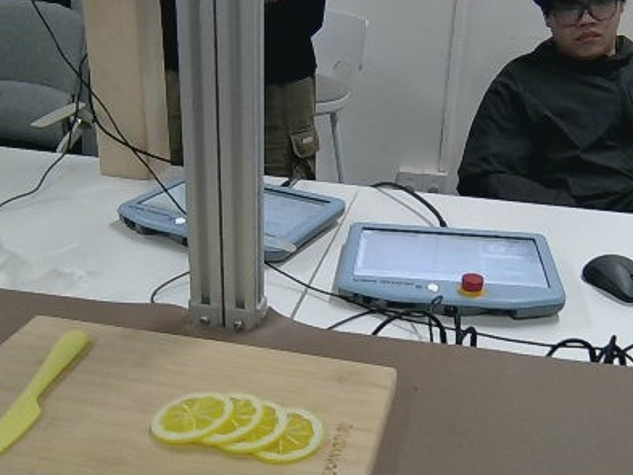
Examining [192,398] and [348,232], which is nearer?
[192,398]

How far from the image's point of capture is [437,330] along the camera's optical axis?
89.1 centimetres

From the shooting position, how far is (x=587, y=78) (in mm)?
1614

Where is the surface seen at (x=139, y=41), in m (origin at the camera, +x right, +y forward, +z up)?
(-0.291, 1.289, 0.325)

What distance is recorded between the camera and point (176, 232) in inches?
43.51

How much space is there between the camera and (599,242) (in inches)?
45.94

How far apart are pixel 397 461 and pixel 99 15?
1.00 metres

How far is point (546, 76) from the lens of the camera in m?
1.64

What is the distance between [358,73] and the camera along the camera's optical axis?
8.303ft

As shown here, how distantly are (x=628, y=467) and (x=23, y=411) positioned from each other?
449mm

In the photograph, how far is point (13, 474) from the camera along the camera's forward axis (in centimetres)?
50.1

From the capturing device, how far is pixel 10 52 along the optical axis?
2455mm

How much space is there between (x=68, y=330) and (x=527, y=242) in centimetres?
68.0

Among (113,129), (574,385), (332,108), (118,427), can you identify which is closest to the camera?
(118,427)

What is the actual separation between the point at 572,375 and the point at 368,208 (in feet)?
2.14

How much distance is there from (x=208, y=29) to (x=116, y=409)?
297mm

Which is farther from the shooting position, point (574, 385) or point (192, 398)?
point (574, 385)

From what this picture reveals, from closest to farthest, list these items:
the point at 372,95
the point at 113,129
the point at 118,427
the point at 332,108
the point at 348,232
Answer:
1. the point at 118,427
2. the point at 348,232
3. the point at 113,129
4. the point at 332,108
5. the point at 372,95

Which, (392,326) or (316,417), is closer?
(316,417)

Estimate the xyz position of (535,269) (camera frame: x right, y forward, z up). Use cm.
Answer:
(30.2, 100.6, -4.4)

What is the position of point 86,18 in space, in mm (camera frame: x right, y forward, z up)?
(-375, 1288, 359)

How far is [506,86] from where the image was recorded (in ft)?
5.43

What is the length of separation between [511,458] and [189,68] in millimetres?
394
